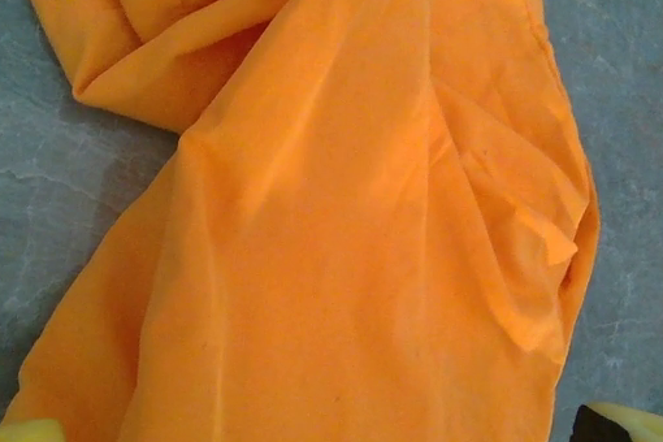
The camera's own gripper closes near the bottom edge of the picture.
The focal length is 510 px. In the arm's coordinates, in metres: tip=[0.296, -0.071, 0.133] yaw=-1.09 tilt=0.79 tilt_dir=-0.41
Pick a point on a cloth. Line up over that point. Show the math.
Cloth: pixel (303, 354)
Spot straight below the gripper: (200, 377)
Offset right in the image ≈ 0.046 m
Offset up in the image ≈ -0.004 m
Image right, in the arm's axes = (cos(yaw), sin(yaw)) = (cos(-1.09), sin(-1.09)) = (0.462, -0.887)
Image up, in the arm's axes = (-sin(yaw), cos(yaw)) = (0.887, 0.462)
Move = offset right · image right + offset up · image up = 0.046 · (0.462, -0.887) + (-0.004) · (0.887, 0.462) = (0.018, -0.043) m
Goal = tip + move = (0.296, -0.071) + (0.018, -0.043) = (0.314, -0.114) m
Length of the move = √(0.018² + (-0.043)²) = 0.047 m
Lined up already (within 0.02 m)? 0.047 ≥ 0.02, so no
